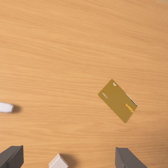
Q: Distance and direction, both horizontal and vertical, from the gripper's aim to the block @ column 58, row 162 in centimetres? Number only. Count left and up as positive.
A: 2.9, -7.8
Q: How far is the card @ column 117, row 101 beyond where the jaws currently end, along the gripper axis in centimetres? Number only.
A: 18.1
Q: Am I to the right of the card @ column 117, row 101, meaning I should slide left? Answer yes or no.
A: No
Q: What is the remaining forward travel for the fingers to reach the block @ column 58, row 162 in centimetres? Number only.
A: 9.0
